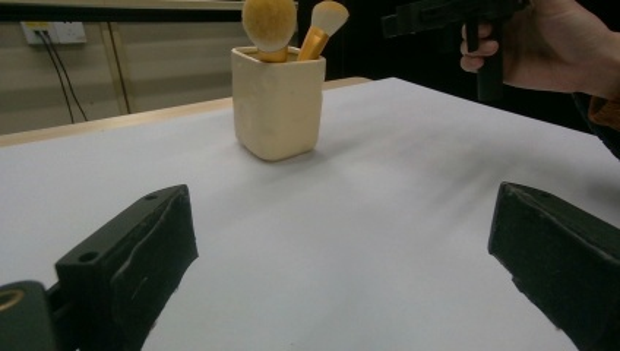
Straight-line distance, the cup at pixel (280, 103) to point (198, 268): 17.3 cm.
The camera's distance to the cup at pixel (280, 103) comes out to 31.6 cm.
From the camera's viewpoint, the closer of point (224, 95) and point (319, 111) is point (319, 111).
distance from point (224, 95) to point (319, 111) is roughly 147.5 cm
